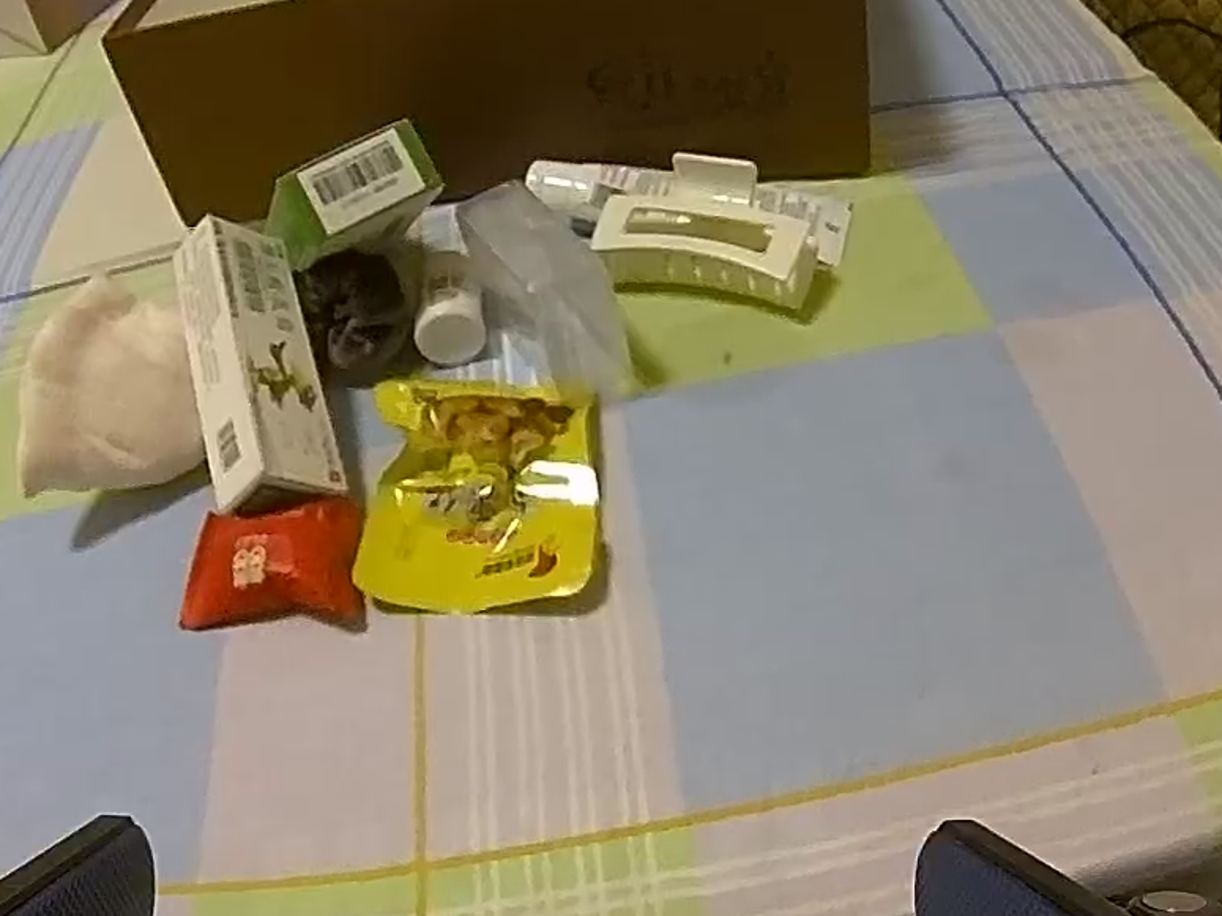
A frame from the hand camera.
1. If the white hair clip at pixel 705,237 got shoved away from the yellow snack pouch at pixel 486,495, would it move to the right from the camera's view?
yes
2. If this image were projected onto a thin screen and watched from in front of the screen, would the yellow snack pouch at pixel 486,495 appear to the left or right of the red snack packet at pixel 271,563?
right
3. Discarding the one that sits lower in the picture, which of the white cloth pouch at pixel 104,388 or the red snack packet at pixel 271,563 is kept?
the white cloth pouch
